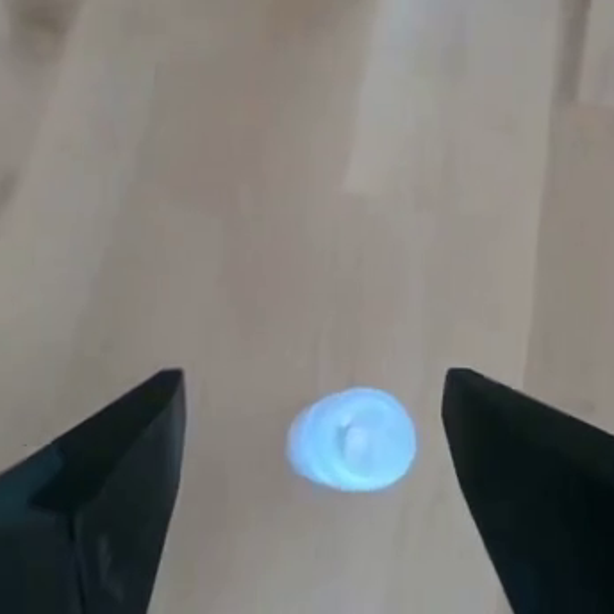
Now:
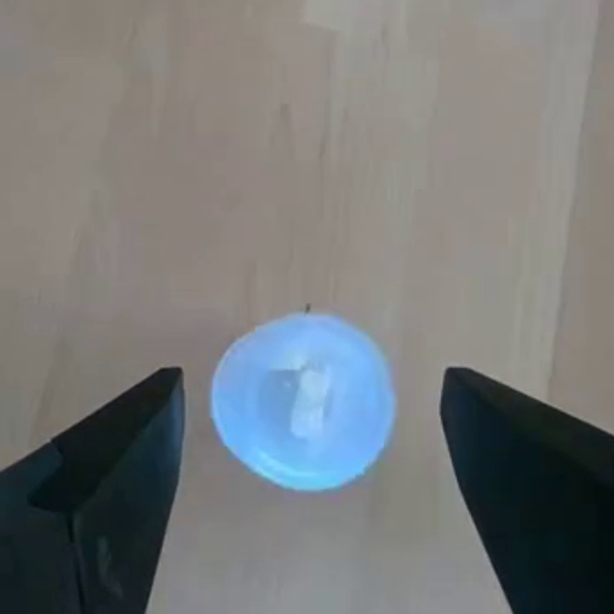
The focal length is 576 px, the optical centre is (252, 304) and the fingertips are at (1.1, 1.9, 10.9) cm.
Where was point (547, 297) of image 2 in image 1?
[515, 376]
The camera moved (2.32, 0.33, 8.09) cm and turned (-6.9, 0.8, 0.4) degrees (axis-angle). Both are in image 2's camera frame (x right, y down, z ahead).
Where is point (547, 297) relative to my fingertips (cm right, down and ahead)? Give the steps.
Match in image 1: (515, 376)
Lens distortion: small
Without the rotation = (515, 376) rotated by (6.9, -0.8, -0.4) degrees = (504, 304)
Shift in x = 504 - 547 = -43 px
Pixels from centre = 504 - 252 = 252 px
Depth = (focal length · move right - pixels from centre · move ahead) / shift = (576 · 2.32 - 252 · 8.09) / (-43) = (1336.32 - 2038.68) / (-43) = -702.36 / (-43) = 16.3 cm
Right of the camera = (x - centre x) · depth / focal length = (547 - 252) · 16.3 / 576 = 8.3 cm
Down from the camera = (y - centre y) · depth / focal length = (297 - 304) · 16.3 / 576 = -0.2 cm
From the fingertips = (right, down, depth) - fingertips = (8.3, -0.2, 16.3) - (1.1, 1.9, 10.9) = (7.2, -2.1, 5.4) cm
Between the fingers? no
